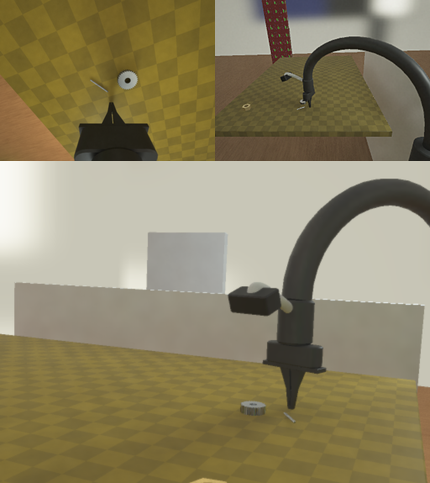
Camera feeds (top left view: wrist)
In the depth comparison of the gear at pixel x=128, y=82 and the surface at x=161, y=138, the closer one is the gear at pixel x=128, y=82.
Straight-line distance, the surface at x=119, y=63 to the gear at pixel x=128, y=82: 3.5 centimetres.
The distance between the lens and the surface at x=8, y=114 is 119.2 centimetres.
